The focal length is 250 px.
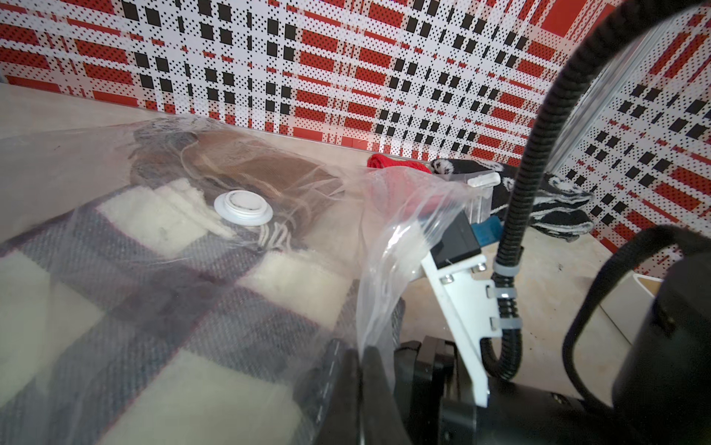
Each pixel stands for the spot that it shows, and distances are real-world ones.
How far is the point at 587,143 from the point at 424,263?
81.6cm

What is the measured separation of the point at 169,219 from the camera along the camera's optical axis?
211mm

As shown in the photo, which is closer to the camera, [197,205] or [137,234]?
[137,234]

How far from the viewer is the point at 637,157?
56.7 cm

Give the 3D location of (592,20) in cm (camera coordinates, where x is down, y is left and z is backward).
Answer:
(-40.7, -51.4, -54.3)

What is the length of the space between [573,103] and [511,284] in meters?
0.07

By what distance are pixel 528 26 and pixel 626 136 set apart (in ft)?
1.12

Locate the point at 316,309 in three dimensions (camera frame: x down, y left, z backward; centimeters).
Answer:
(6.4, 3.1, -19.2)

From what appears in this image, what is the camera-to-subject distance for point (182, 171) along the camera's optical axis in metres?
0.26

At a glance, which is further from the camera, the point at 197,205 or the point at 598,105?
the point at 598,105

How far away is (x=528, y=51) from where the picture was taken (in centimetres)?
56.4

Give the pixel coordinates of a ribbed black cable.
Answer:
[516,200]

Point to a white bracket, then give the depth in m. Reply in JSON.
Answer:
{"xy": [461, 308], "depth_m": 0.124}

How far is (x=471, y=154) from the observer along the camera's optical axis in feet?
2.31

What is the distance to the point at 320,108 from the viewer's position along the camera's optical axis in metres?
0.56

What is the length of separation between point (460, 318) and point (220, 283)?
16.7cm

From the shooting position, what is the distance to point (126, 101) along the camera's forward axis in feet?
1.57

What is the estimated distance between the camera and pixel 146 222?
202 millimetres

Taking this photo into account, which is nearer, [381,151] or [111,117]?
[111,117]
